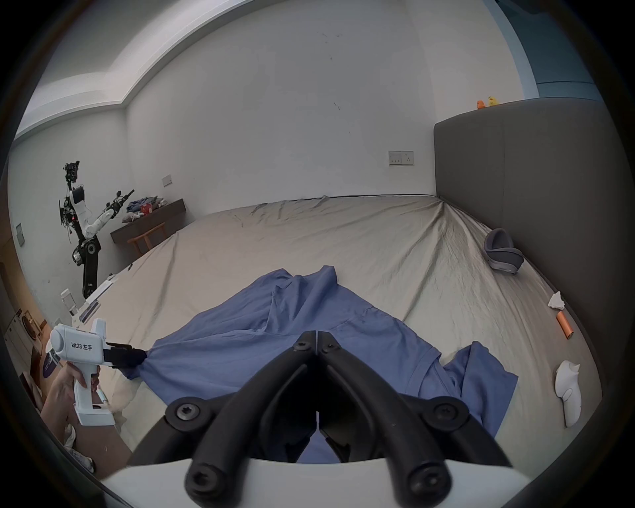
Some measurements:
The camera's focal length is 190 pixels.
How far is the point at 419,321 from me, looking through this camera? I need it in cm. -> 30.1 centimetres
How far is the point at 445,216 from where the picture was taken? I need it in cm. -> 71.2 centimetres
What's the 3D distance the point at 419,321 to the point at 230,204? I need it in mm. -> 1617 millimetres
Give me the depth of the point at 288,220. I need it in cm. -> 95.0 centimetres
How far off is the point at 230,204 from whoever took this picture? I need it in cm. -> 148.8 centimetres
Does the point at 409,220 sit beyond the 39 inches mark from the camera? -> no
